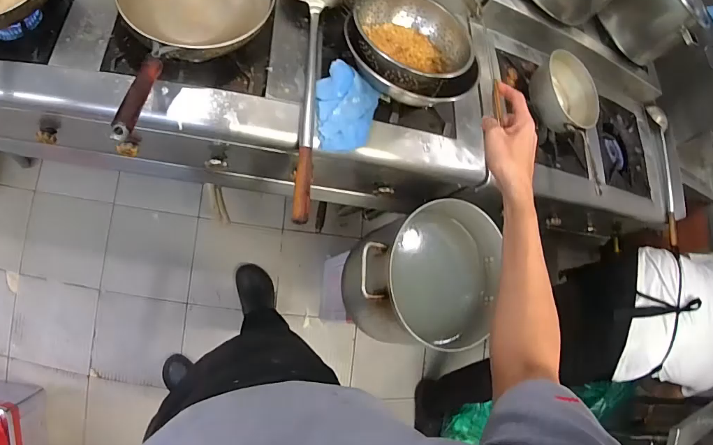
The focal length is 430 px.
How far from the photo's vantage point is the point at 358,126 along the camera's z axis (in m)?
0.755

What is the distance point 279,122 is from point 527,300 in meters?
0.507

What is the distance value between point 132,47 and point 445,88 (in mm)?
584

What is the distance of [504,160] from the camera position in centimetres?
50.4

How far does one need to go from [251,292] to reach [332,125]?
79.6 cm

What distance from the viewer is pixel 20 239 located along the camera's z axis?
1.087m

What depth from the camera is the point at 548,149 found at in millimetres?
975

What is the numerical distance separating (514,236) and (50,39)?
813mm

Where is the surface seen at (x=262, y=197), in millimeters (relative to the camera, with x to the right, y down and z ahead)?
(-319, -85, 1440)

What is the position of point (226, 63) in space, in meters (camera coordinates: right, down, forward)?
(-0.226, -0.286, 0.709)

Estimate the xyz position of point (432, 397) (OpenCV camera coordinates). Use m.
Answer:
(0.304, 0.636, 1.473)

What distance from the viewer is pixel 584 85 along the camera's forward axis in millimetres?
942

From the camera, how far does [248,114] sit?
711 mm

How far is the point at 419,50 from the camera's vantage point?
0.800 m

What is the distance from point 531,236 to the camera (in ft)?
1.598

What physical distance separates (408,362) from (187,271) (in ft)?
2.860

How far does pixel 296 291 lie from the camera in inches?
57.00
